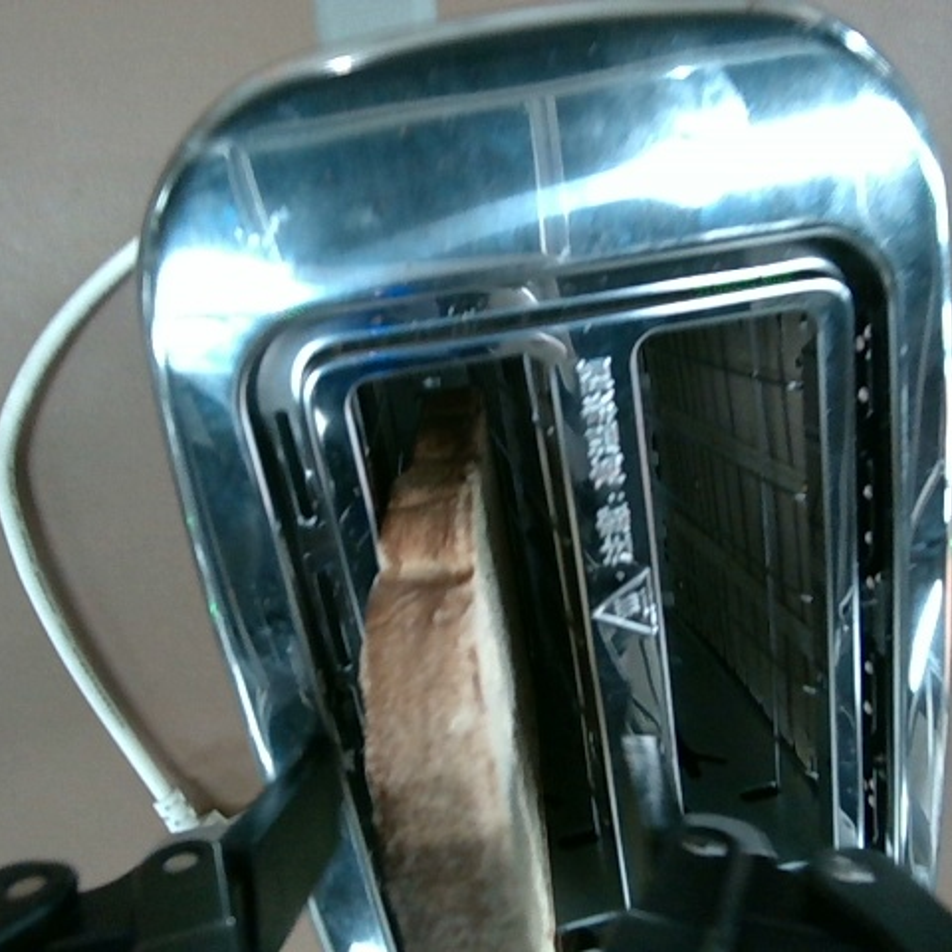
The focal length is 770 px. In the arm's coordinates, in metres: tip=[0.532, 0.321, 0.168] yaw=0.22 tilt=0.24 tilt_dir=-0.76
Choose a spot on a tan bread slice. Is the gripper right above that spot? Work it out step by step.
Tan bread slice: at (447, 734)
Going straight down, the gripper lands at: (451, 517)
Offset right in the picture: about -0.007 m
Offset up in the picture: about 0.041 m, ignoring height (the point only appears below the landing spot because of the viewpoint)
Picture right, in the arm's axes = (cos(yaw), sin(yaw)) = (cos(0.22), sin(0.22)) = (0.976, 0.218)
Picture up, in the arm's axes = (-sin(yaw), cos(yaw)) = (-0.218, 0.976)
Move = offset right * picture right + offset up * picture up = -0.007 * (0.976, 0.218) + 0.041 * (-0.218, 0.976) = (-0.016, 0.038) m
Target = tip + move = (0.532, 0.321) + (-0.016, 0.038) = (0.516, 0.359) m
Length of the move = sqrt((-0.016)^2 + 0.038^2) = 0.041 m
Lined up (within 0.02 m)? 0.041 >= 0.02, so no
